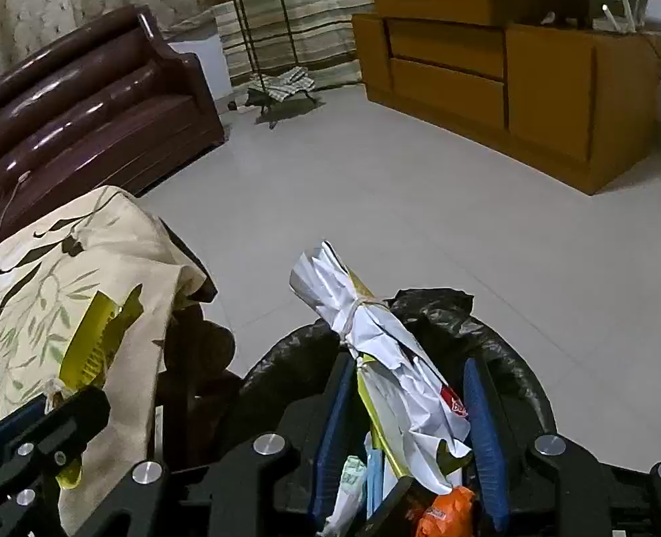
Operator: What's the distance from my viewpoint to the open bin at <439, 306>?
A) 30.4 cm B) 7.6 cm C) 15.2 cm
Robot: A
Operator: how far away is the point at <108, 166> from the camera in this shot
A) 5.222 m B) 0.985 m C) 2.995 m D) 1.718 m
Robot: D
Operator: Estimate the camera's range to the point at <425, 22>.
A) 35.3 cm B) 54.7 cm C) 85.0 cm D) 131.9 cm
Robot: D
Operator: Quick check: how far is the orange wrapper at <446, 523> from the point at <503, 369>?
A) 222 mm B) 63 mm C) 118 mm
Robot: C
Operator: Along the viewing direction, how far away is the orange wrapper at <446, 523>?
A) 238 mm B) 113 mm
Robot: A
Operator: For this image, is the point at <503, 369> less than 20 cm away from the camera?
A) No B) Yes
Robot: A
